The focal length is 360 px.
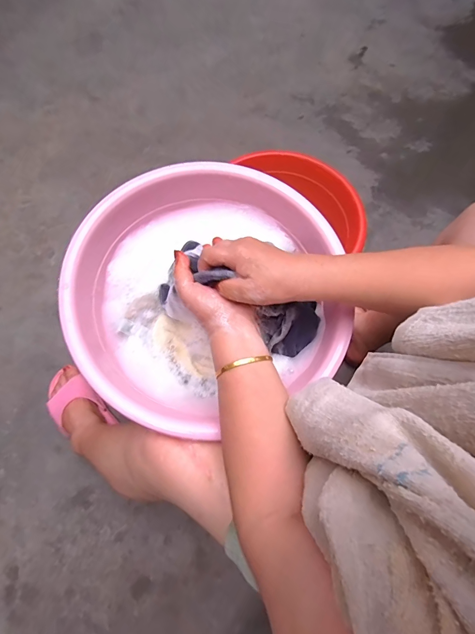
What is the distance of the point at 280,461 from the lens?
31.1 cm

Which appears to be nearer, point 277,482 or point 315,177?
point 277,482

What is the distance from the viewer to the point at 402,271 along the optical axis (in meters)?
0.352

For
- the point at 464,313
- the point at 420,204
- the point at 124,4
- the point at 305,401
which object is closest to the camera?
the point at 464,313

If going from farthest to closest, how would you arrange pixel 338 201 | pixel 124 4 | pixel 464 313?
1. pixel 124 4
2. pixel 338 201
3. pixel 464 313

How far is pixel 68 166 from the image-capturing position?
104.6 cm

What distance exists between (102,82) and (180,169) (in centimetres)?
96.5

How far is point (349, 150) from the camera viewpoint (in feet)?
3.630

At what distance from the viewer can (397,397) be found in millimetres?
281

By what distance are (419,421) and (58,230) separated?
3.233 feet

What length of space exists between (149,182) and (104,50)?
114.4cm

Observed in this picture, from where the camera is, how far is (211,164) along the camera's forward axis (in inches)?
19.10

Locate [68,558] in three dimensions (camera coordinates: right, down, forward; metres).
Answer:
(-0.325, 0.464, 0.683)

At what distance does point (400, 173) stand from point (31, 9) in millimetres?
1510

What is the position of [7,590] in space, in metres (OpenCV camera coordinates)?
(-0.432, 0.513, 0.666)

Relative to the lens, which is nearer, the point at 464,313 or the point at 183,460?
the point at 464,313

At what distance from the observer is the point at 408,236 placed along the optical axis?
980 mm

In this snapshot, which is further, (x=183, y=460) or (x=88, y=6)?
(x=88, y=6)

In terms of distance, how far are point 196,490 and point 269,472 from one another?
0.369 ft

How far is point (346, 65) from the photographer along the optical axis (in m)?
1.263

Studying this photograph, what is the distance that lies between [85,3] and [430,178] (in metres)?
1.408

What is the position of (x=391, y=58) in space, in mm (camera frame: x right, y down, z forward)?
(566, -949, 1304)

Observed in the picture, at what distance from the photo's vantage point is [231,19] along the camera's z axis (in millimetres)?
1430
